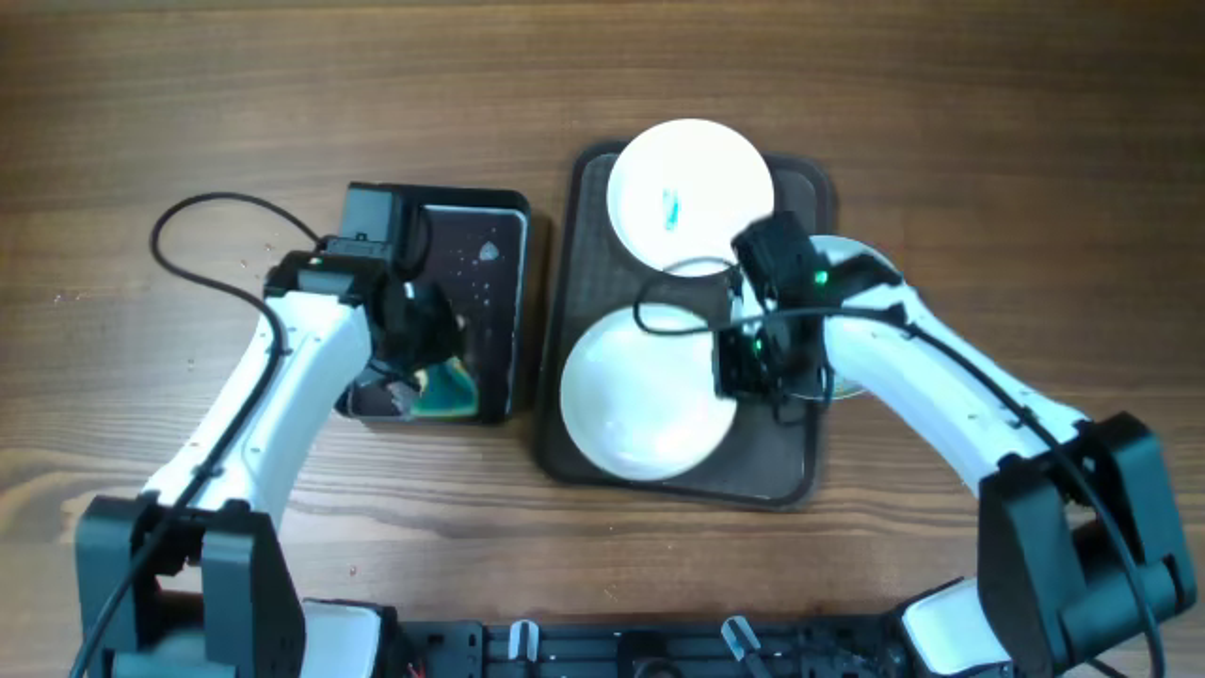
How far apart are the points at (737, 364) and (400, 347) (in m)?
0.297
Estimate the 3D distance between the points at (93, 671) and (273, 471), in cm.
12.9
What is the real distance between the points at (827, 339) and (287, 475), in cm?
36.6
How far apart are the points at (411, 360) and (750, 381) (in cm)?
30.2
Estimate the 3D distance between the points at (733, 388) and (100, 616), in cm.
50.9
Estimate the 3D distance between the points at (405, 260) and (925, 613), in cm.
48.4
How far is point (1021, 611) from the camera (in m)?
0.454
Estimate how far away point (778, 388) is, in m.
0.767
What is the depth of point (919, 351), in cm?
53.6
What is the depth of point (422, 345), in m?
0.753
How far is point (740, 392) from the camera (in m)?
0.767
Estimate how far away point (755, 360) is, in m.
0.762
